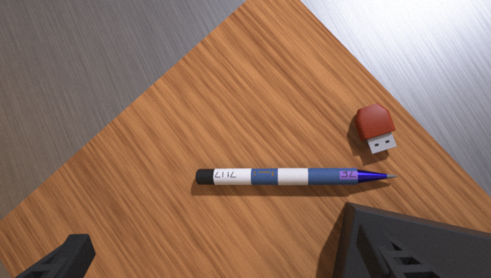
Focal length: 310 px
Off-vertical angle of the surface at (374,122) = 90 degrees
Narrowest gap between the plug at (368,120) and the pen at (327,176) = 0.4 inches
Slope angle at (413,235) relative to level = 0 degrees
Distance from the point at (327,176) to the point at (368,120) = 1.6 inches
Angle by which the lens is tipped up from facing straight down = 11 degrees
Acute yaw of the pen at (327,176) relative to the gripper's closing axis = 2 degrees
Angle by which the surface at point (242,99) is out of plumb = 90 degrees
